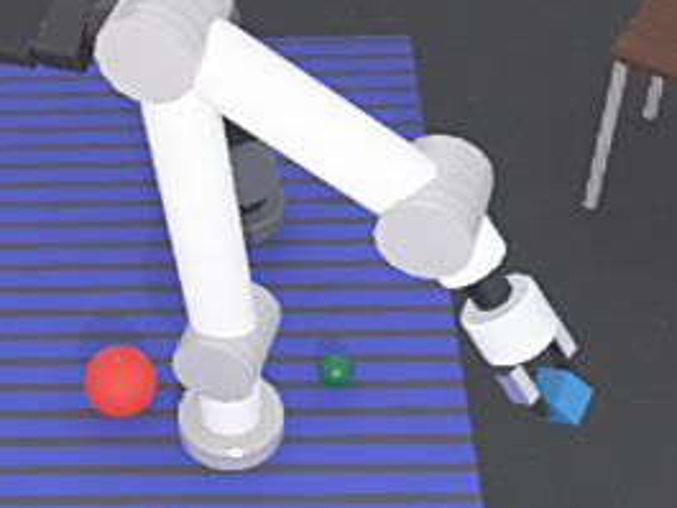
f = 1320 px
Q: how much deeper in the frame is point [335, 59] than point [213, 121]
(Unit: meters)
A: 0.83
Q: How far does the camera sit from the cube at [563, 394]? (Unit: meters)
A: 1.33
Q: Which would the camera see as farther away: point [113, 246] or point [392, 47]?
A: point [392, 47]
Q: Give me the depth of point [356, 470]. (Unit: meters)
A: 1.51
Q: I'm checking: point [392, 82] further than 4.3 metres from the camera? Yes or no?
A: no
